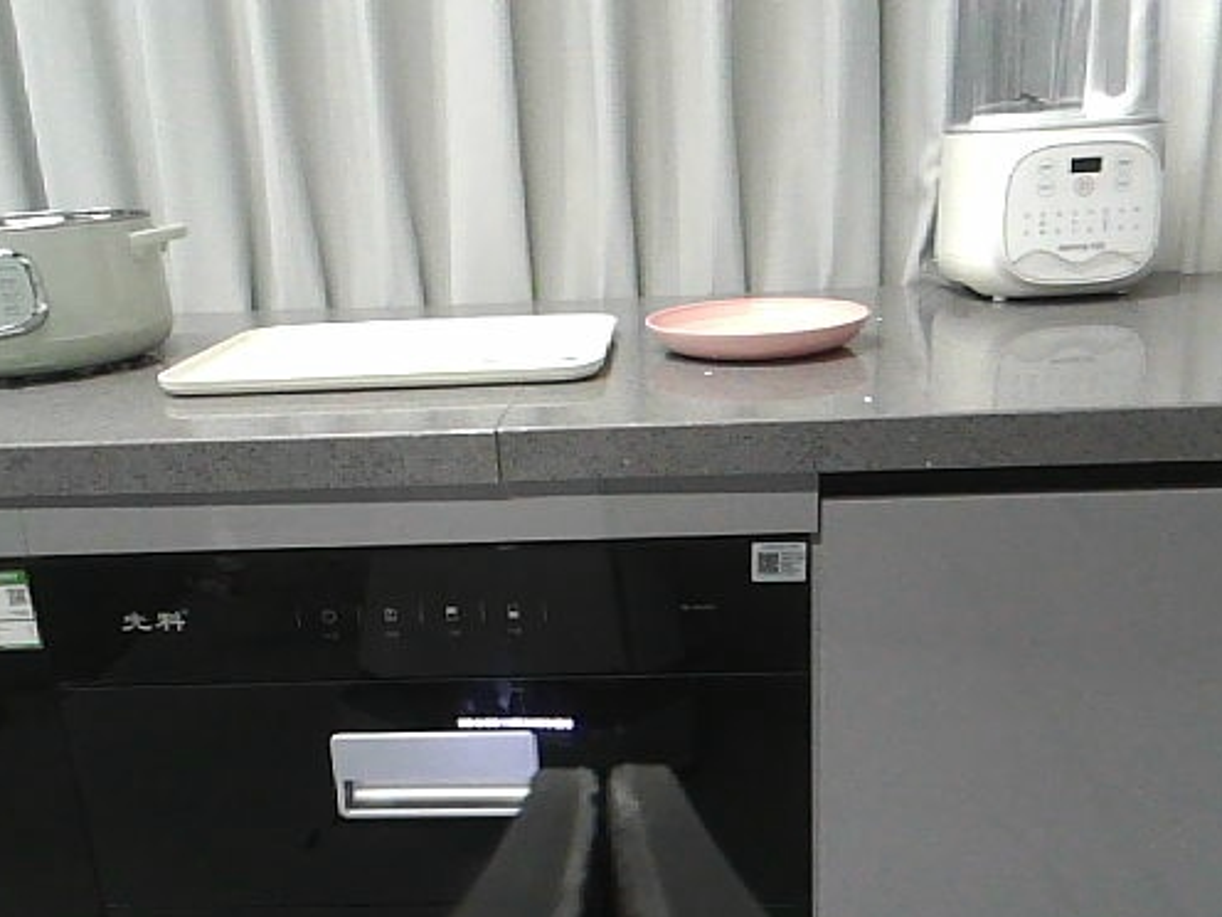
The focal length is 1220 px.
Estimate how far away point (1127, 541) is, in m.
0.863
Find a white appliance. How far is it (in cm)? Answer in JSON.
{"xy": [1053, 149], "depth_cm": 117.2}
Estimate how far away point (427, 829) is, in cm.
99.3
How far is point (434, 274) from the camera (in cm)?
148.3
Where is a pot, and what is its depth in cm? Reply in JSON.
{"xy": [45, 289], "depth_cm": 106.8}
